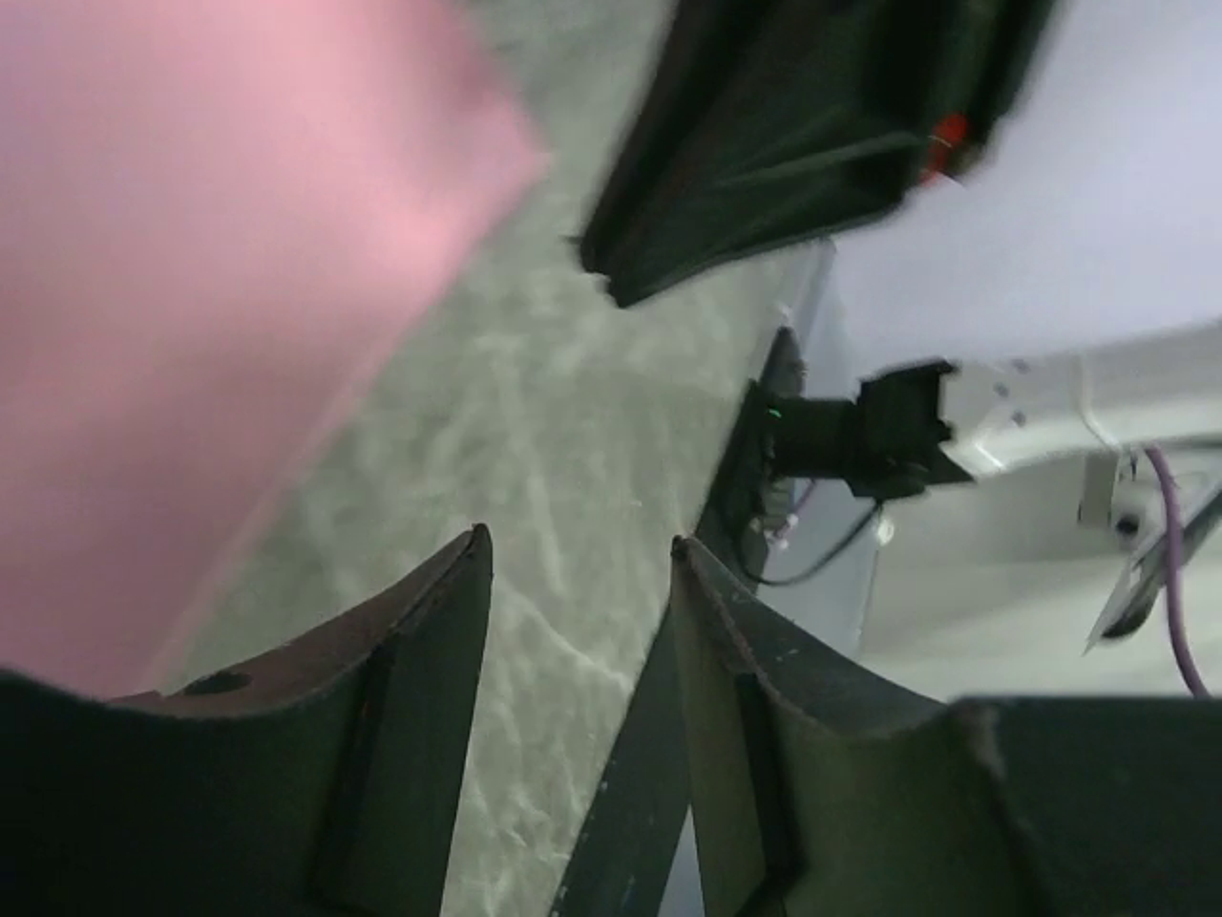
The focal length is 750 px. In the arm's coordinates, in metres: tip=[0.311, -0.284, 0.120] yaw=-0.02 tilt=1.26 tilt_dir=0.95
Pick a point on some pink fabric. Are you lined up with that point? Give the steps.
Pink fabric: at (249, 186)
Where the gripper would land, going straight down: (240, 527)
Gap right in the picture: about -0.003 m
Gap up in the picture: about 0.094 m
Picture right, in the arm's axes = (cos(yaw), sin(yaw)) = (cos(-0.02), sin(-0.02)) = (1.000, -0.020)
Picture up, in the arm's axes = (-sin(yaw), cos(yaw)) = (0.020, 1.000)
Move = gap right * picture right + gap up * picture up = -0.003 * (1.000, -0.020) + 0.094 * (0.020, 1.000) = (-0.001, 0.094) m
Goal = tip + move = (0.311, -0.284) + (-0.001, 0.094) = (0.310, -0.190) m
Length of the move = sqrt((-0.001)^2 + 0.094^2) = 0.094 m
Lined up (within 0.02 m)? 0.094 >= 0.02, so no
